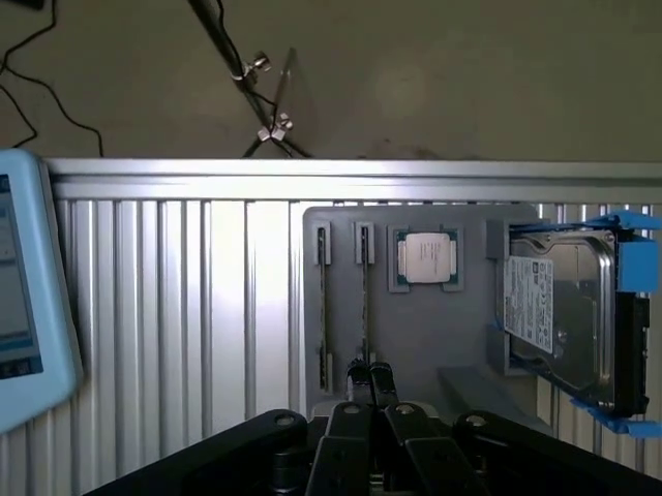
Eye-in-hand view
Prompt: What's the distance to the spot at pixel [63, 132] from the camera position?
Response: Looks like 120 cm.

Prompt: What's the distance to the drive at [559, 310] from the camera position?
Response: Looks like 25 cm.

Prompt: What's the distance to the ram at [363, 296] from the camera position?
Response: Looks like 35 cm.

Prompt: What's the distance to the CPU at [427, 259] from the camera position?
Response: Looks like 34 cm.

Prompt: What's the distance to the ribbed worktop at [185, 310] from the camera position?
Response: Looks like 36 cm.

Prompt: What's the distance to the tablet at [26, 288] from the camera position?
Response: Looks like 32 cm.

